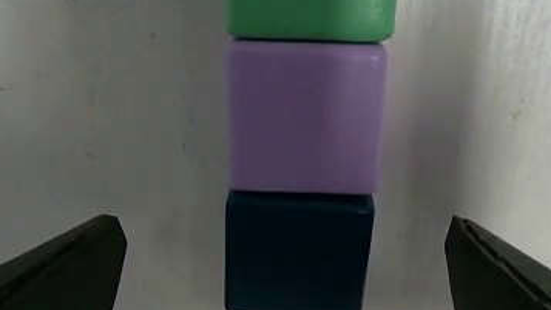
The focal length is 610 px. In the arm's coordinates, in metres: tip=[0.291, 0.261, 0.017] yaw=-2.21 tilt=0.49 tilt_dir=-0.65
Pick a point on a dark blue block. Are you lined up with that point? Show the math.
Dark blue block: pixel (297, 247)
Spot straight below the gripper: (283, 232)
Gap right in the picture ≈ 0.004 m
Gap up in the picture ≈ 0.010 m, ignoring height (the point only appears below the landing spot because of the viewpoint)
Picture right, in the arm's axes = (cos(yaw), sin(yaw)) = (cos(-2.21), sin(-2.21)) = (-0.597, -0.803)
Picture up, in the arm's axes = (-sin(yaw), cos(yaw)) = (0.803, -0.597)
Move = gap right * picture right + gap up * picture up = 0.004 * (-0.597, -0.803) + 0.010 * (0.803, -0.597) = (0.006, -0.009) m
Goal = tip + move = (0.291, 0.261) + (0.006, -0.009) = (0.297, 0.252) m
Distance to move = sqrt(0.006^2 + (-0.009)^2) = 0.011 m
Lined up (within 0.02 m)? 0.011 < 0.02, so yes
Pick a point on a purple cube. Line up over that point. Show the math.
Purple cube: pixel (306, 101)
Spot straight below the gripper: (283, 232)
Gap right in the picture ≈ 0.005 m
Gap up in the picture ≈ 0.041 m
Picture right, in the arm's axes = (cos(yaw), sin(yaw)) = (cos(-2.21), sin(-2.21)) = (-0.597, -0.803)
Picture up, in the arm's axes = (-sin(yaw), cos(yaw)) = (0.803, -0.597)
Move = gap right * picture right + gap up * picture up = 0.005 * (-0.597, -0.803) + 0.041 * (0.803, -0.597) = (0.030, -0.028) m
Goal = tip + move = (0.291, 0.261) + (0.030, -0.028) = (0.321, 0.233) m
Distance to move = sqrt(0.030^2 + (-0.028)^2) = 0.041 m
Lined up to begin with (within 0.02 m)? 0.041 >= 0.02, so no
